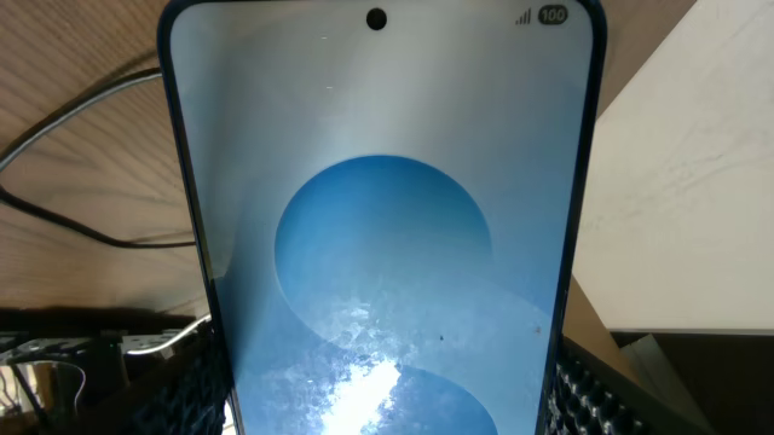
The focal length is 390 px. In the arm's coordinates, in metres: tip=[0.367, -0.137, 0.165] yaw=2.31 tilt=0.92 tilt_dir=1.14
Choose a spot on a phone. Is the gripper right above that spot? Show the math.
Phone: at (382, 120)
Where the gripper would land: (386, 356)
Offset right in the image ≈ 0.019 m
Offset up in the image ≈ 0.037 m
Image right, in the arm's axes = (cos(yaw), sin(yaw)) = (cos(2.31), sin(2.31)) = (-0.674, 0.739)
Image up, in the arm's axes = (-sin(yaw), cos(yaw)) = (-0.739, -0.674)
Move = offset right * image right + offset up * image up = 0.019 * (-0.674, 0.739) + 0.037 * (-0.739, -0.674) = (-0.040, -0.011) m
Goal = tip + move = (0.367, -0.137) + (-0.040, -0.011) = (0.327, -0.148) m
Distance to move = sqrt((-0.040)^2 + (-0.011)^2) = 0.041 m
Lined up (within 0.02 m)? 0.041 >= 0.02, so no
